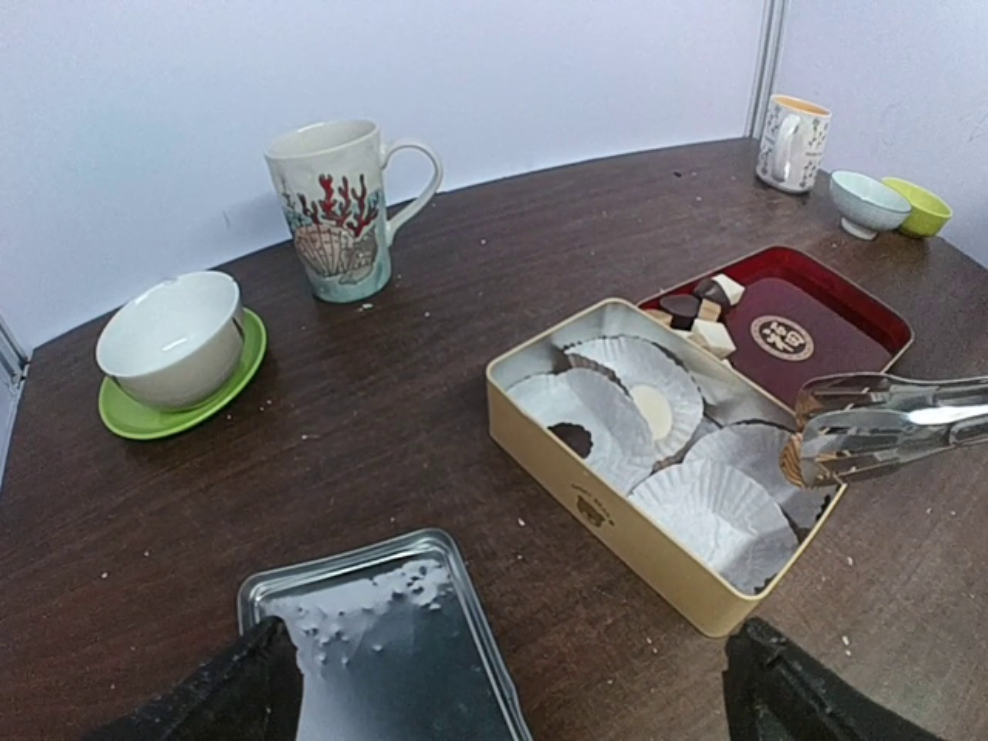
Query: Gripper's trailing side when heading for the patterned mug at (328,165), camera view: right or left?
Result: Right
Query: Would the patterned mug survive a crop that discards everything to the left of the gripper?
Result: No
